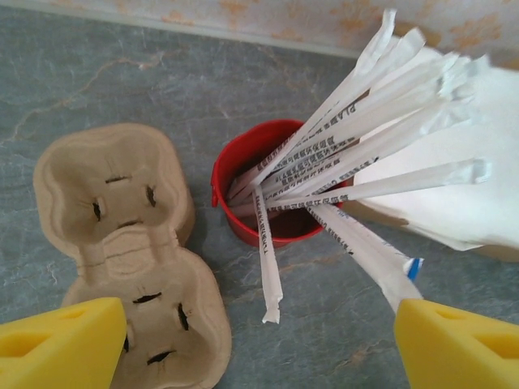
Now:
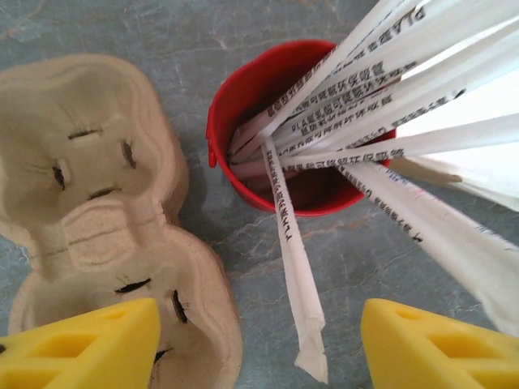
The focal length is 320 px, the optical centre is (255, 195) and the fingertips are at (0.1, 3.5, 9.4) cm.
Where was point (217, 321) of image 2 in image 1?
[213, 321]
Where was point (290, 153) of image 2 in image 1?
[273, 198]
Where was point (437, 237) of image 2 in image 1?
[361, 250]
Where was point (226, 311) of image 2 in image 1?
[220, 313]
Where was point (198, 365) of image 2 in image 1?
[196, 360]
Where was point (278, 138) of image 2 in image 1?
[265, 187]
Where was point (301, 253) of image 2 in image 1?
[274, 261]
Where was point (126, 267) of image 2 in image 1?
[145, 279]
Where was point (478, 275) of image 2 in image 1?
[380, 270]
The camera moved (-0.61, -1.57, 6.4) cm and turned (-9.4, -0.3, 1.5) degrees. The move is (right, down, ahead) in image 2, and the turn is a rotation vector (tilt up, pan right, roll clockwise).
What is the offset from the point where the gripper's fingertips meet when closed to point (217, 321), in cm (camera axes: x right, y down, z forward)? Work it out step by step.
In image 1: (213, 321)
Lens distortion: small
Corrected for the turn = (213, 321) rotated by (9.4, 0.3, -1.5) degrees = (219, 264)
Shift in y = 264 − 321 = -57 px
Pixels from centre = 264 − 195 = 69 px
Depth = (focal length × move down − pixels from centre × move ahead) ÷ shift = (320 × (-1.57) − 69 × 6.4) ÷ (-57) = (-502.4 − 441.6) ÷ (-57) = -944 ÷ (-57) = 16.6 cm
Right of the camera = (x − centre x) × depth ÷ focal length = (217 − 255) × 16.6 ÷ 320 = -2.0 cm
Down from the camera = (y − centre y) × depth ÷ focal length = (321 − 195) × 16.6 ÷ 320 = 6.5 cm
Offset = (right, down, depth) − fingertips = (-2.0, 6.5, 16.6) − (0.1, 3.5, 9.4) = (-2.1, 3.0, 7.2) cm
If I closed now, would that point be between the fingertips? no
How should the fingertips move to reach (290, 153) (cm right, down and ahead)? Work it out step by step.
In image 1: (273, 198)
Lens distortion: small
Corrected for the turn = (273, 198) rotated by (9.4, 0.3, -1.5) degrees = (274, 145)
Shift in x = 274 − 290 = -16 px
Pixels from centre = 274 − 255 = 19 px
Depth = (focal length × move right − pixels from centre × move ahead) ÷ shift = (320 × (-0.61) − 19 × 6.4) ÷ (-16) = (-195.2 − 121.6) ÷ (-16) = -316.8 ÷ (-16) = 19.8 cm
Right of the camera = (x − centre x) × depth ÷ focal length = (290 − 255) × 19.8 ÷ 320 = 2.2 cm
Down from the camera = (y − centre y) × depth ÷ focal length = (153 − 195) × 19.8 ÷ 320 = -2.6 cm
Offset = (right, down, depth) − fingertips = (2.2, -2.6, 19.8) − (0.1, 3.5, 9.4) = (2.1, -6.1, 10.4) cm
If I closed now, would that point be between the fingertips? no
